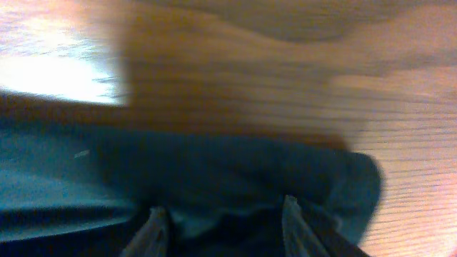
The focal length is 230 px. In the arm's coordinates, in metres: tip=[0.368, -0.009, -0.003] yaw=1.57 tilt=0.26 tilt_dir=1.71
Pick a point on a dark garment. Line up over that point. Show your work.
Dark garment: pixel (96, 170)
Spot straight below the gripper: (223, 204)
Offset right in the image ~ -0.046 m
Offset up in the image ~ 0.023 m
Image right, in the arm's axes = (cos(yaw), sin(yaw)) = (cos(1.57), sin(1.57)) = (0.001, 1.000)
Image up, in the arm's axes = (-sin(yaw), cos(yaw)) = (-1.000, 0.001)
Move = offset right * image right + offset up * image up = -0.046 * (0.001, 1.000) + 0.023 * (-1.000, 0.001) = (-0.023, -0.046) m
Goal = tip + move = (0.368, -0.009) + (-0.023, -0.046) = (0.345, -0.055) m
Distance to move = sqrt((-0.023)**2 + (-0.046)**2) = 0.051 m
Lined up before moving (within 0.02 m)? 0.051 >= 0.02, so no
